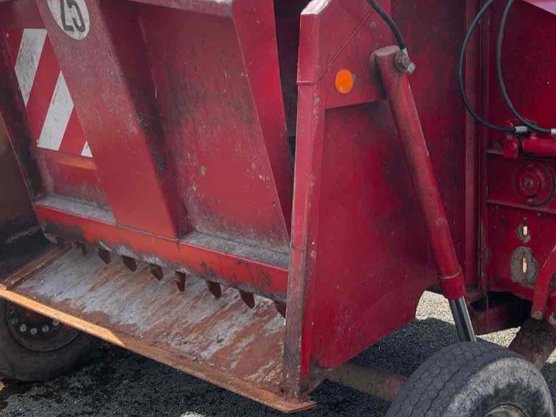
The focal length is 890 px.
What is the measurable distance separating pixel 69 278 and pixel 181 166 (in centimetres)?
86

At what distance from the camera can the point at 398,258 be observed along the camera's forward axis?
2.82m

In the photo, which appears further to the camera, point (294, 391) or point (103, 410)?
point (103, 410)

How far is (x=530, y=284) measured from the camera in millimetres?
3189

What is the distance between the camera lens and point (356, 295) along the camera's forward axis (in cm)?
270

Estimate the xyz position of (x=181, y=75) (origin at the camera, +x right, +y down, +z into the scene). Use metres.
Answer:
(-0.31, -0.43, 2.92)

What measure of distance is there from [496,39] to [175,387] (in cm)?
206

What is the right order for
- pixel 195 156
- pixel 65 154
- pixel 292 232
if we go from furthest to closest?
pixel 65 154 > pixel 195 156 > pixel 292 232

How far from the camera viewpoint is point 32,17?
345 centimetres

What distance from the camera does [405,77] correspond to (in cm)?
254

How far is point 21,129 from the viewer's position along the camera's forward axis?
12.2 ft

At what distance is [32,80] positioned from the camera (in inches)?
141

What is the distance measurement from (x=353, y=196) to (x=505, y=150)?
0.79m

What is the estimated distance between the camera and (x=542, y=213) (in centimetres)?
312

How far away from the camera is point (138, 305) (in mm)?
3346

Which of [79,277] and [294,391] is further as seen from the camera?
[79,277]

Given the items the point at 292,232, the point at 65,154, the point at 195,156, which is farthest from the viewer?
the point at 65,154

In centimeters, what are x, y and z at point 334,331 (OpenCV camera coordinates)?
(17, 36, 265)

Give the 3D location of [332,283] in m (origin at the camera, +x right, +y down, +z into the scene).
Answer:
(0.16, 0.22, 2.60)

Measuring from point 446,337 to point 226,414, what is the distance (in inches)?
50.9

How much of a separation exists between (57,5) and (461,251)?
1.63m

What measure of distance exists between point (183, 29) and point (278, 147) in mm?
486
